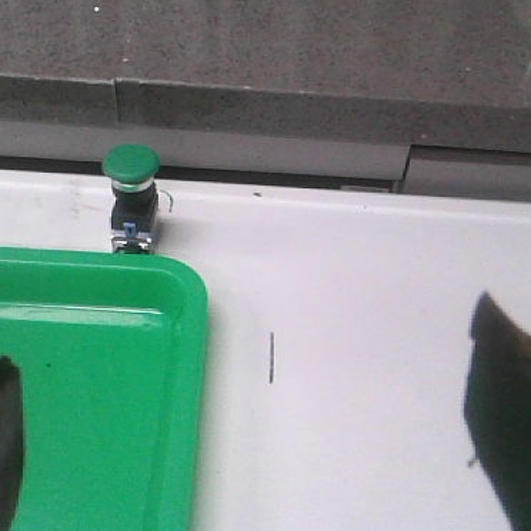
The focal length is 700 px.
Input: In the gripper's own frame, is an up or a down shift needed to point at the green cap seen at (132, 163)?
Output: down
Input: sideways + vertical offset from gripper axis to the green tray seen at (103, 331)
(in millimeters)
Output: left: 83mm and down: 175mm
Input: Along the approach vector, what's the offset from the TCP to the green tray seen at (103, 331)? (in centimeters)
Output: 29.2cm
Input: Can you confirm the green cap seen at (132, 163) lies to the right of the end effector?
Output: nope
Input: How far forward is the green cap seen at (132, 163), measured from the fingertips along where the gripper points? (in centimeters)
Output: 34.6cm
